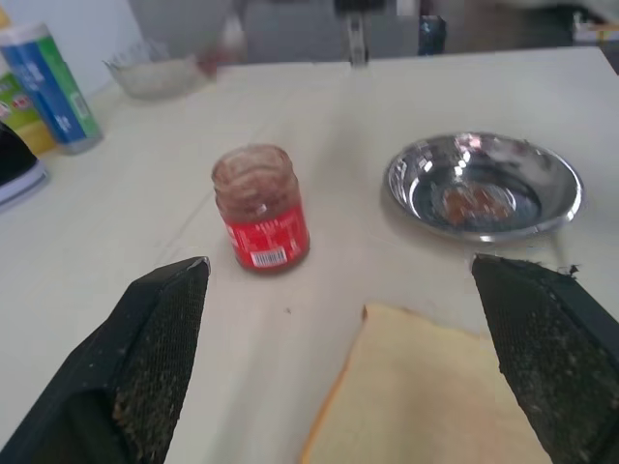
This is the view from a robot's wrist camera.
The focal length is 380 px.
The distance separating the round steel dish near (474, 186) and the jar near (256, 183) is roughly 18.0 cm.
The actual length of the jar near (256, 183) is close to 8.5 cm.
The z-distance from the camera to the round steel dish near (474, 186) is 30.6 cm.
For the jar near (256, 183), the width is 5.2 cm.
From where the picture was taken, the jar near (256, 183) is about 23.4 cm away.
